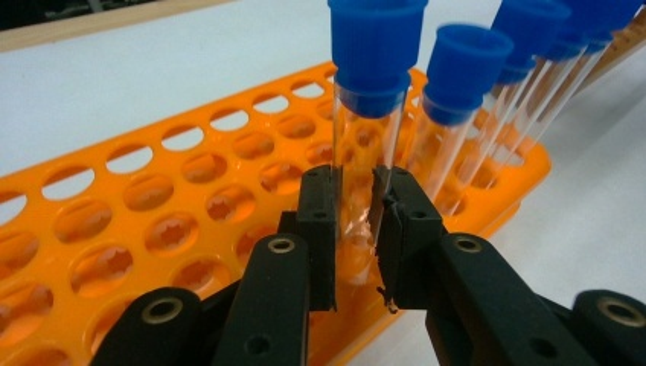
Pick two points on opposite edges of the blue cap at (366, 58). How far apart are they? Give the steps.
True size ≈ 1.5 cm
Endpoints: (332, 58), (416, 58)
Size in pixels = 416 - 332 = 84 px
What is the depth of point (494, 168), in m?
0.137
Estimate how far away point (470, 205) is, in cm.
12.6
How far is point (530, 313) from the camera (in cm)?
5.2
